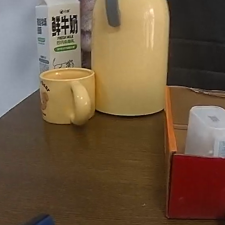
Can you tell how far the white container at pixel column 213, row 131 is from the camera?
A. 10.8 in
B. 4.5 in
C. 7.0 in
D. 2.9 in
A
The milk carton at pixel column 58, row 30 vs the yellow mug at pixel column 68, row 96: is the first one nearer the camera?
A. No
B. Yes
A
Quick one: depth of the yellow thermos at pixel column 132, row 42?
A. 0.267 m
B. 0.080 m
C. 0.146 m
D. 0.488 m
D
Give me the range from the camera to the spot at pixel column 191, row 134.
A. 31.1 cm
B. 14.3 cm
A
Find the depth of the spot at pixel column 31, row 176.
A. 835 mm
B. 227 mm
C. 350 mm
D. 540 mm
C
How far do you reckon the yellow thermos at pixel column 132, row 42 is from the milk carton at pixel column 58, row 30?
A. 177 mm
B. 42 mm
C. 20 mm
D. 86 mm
A
